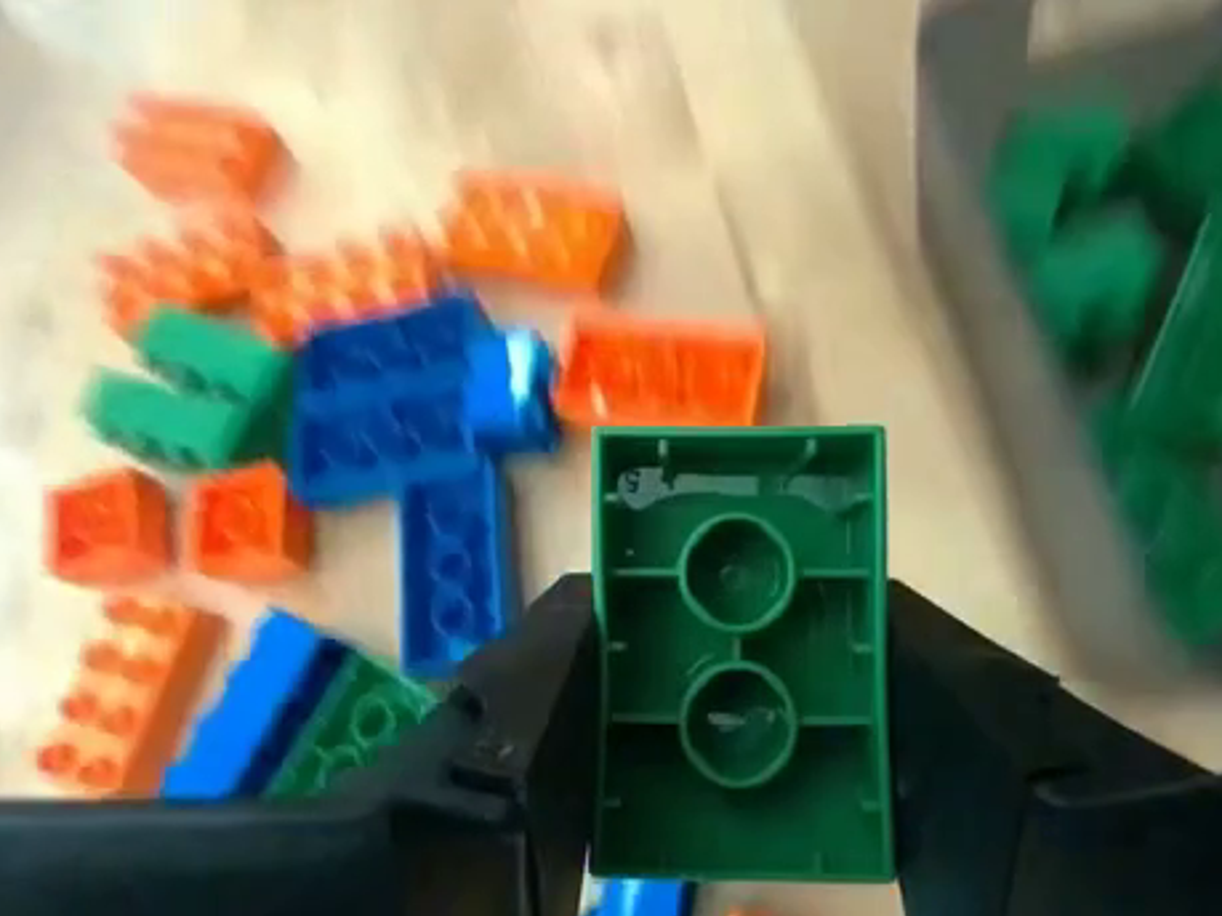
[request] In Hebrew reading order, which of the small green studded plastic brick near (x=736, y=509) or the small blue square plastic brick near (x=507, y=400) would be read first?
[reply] the small green studded plastic brick
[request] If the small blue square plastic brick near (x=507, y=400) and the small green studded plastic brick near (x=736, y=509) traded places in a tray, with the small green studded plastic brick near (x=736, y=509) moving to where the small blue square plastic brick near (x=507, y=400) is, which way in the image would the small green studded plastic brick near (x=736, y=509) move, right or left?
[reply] left
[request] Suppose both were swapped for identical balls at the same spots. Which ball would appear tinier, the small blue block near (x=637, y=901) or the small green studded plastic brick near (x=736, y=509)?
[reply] the small blue block
